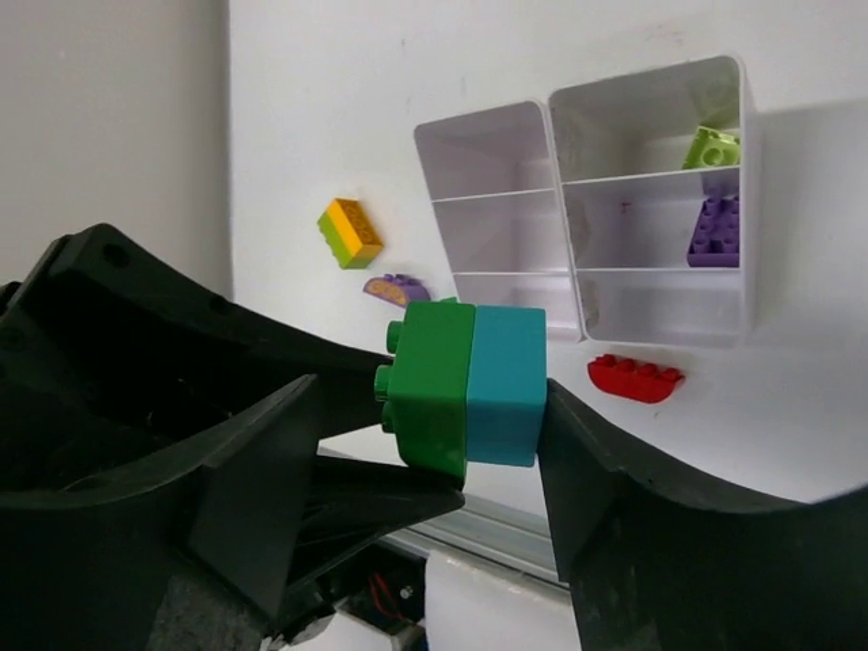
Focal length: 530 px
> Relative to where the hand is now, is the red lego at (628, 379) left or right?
Right
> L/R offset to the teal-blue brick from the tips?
Right 2.1 cm
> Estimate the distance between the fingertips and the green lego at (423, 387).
1.8 cm
